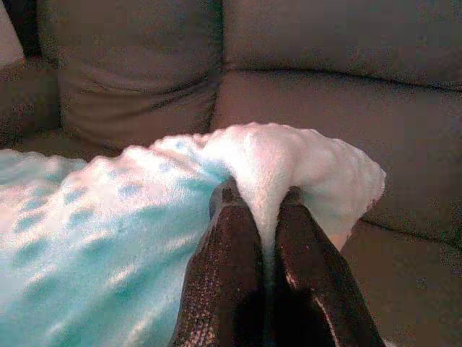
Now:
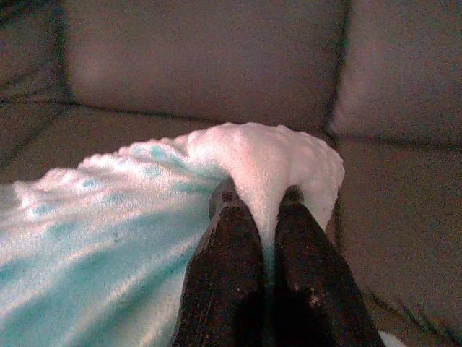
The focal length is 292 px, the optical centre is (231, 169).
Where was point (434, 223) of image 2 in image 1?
out of view
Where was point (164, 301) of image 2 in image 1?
moved
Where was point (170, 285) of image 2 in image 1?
moved
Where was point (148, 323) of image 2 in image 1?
moved
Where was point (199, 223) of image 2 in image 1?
moved
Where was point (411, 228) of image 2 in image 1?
out of view
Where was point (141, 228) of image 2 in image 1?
moved
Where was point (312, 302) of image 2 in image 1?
on the gripper
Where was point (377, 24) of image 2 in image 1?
out of view
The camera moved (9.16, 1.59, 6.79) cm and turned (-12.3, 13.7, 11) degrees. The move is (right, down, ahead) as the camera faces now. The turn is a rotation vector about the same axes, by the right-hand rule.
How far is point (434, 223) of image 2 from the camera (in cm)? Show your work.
Same point in image 1: out of view, so can't triangulate
Estimated depth: about 39.6 cm
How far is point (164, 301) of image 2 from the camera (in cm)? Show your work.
Same point in image 1: it moved, so can't triangulate
Estimated depth: about 7.8 cm
